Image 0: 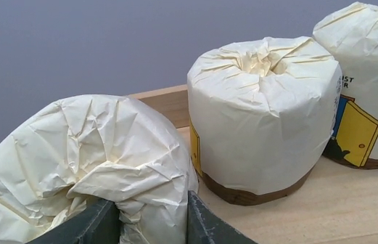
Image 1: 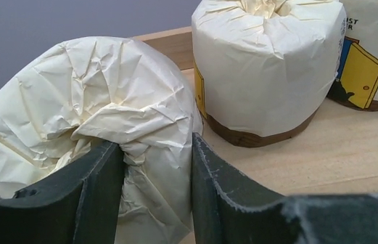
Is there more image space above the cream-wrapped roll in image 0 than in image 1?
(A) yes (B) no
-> (A)
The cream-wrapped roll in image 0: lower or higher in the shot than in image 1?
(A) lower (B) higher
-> (A)
